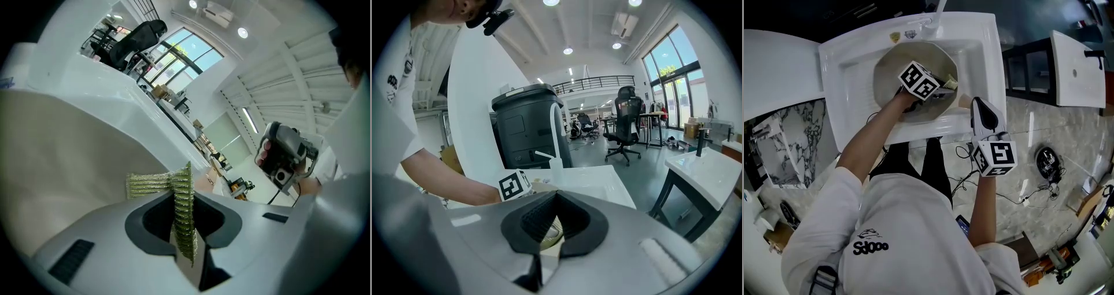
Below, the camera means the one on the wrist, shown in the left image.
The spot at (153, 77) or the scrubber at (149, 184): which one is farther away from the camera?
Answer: Looks like the spot at (153, 77).
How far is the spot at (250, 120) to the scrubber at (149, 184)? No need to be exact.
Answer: Looks like 389 cm.
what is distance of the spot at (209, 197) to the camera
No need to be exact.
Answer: It's roughly 8 cm from the lens.
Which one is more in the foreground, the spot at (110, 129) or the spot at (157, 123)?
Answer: The spot at (110, 129), by the look of it.
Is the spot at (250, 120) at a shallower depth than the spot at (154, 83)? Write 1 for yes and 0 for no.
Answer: 1
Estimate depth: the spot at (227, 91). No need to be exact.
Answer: Close to 305 cm.
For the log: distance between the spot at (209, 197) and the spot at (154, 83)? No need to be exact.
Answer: Best guess: 535 cm.
